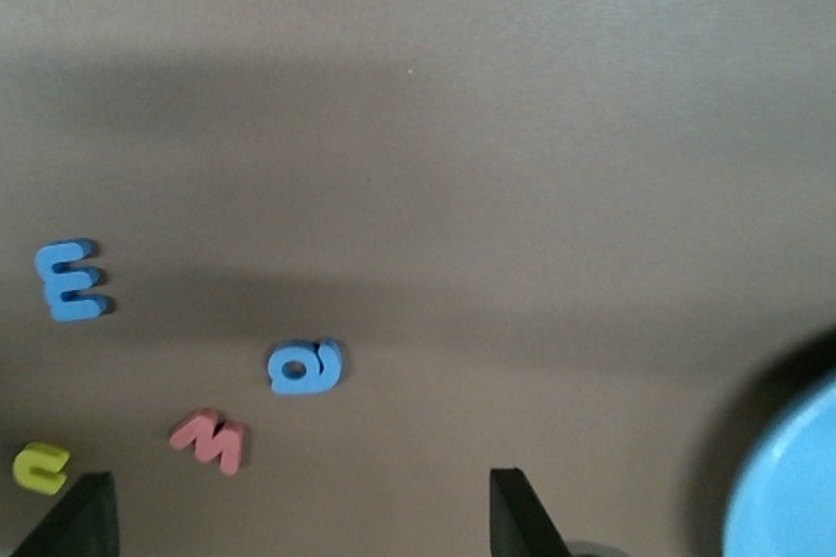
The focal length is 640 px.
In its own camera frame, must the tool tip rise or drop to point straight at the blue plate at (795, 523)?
down

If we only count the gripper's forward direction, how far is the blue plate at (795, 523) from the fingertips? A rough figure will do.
about 12 cm

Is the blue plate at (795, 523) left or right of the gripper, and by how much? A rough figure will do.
right: 22 cm

